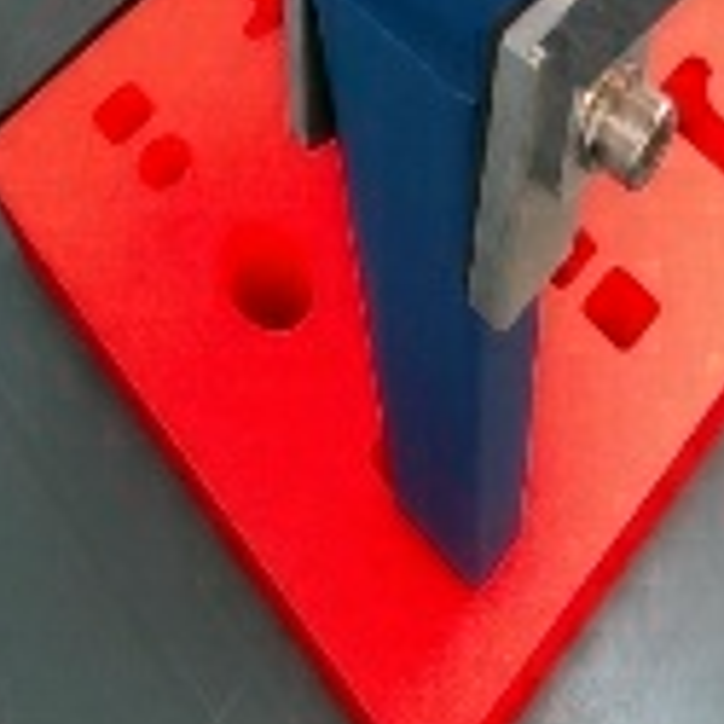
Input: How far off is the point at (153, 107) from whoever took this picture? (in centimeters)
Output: 32.4
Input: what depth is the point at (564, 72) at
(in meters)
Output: 0.113
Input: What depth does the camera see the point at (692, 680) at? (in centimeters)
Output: 28.1
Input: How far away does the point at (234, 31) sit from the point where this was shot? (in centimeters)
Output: 33.4
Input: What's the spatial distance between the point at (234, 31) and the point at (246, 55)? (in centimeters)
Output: 1.1
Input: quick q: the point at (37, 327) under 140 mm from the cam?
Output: nope
